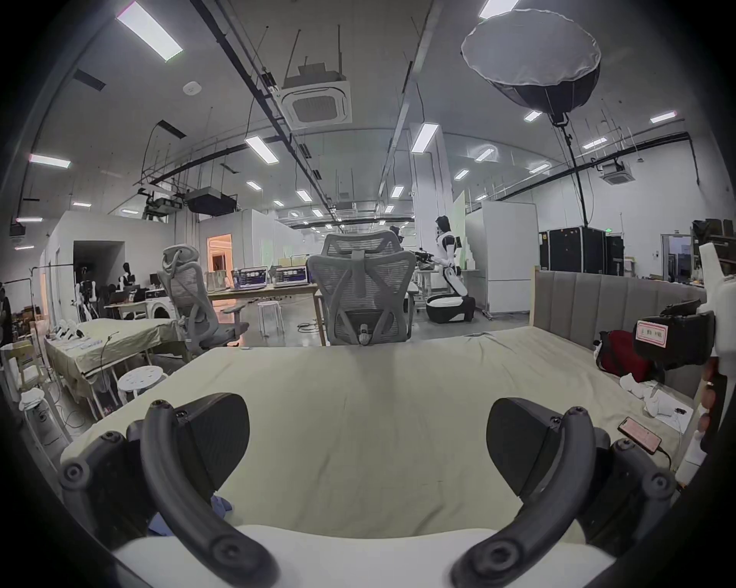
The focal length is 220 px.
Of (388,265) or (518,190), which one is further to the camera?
(518,190)

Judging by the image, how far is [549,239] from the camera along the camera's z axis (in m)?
3.411

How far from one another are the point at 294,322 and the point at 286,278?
177.5cm

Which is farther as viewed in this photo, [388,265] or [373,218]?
[373,218]

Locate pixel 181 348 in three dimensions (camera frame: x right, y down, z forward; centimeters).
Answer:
(-173.6, 50.4, 149.2)

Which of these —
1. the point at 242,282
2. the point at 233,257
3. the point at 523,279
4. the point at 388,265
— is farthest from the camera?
the point at 233,257

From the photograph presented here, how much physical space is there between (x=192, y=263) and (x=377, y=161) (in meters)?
6.998

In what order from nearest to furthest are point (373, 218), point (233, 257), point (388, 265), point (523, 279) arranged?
point (388, 265) → point (523, 279) → point (233, 257) → point (373, 218)

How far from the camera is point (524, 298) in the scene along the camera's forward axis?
113.70 inches

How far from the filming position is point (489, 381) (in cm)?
65.5

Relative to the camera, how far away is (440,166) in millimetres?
5415

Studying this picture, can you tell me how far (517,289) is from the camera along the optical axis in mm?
2891

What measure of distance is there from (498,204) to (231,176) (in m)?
7.642

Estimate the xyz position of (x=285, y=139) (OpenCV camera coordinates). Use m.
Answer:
(-1.656, -3.111, 3.447)

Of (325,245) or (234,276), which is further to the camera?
(234,276)

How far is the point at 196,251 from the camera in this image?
121.6 cm

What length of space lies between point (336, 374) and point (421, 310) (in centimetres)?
318.4

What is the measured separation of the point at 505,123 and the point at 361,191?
553.3 cm

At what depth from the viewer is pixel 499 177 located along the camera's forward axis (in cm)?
614.3

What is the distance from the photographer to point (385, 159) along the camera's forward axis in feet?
20.722

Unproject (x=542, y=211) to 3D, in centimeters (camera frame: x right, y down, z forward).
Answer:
(578.6, -279.3, 541.9)

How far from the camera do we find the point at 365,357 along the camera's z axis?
97.1cm

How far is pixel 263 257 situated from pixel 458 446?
23.984 ft
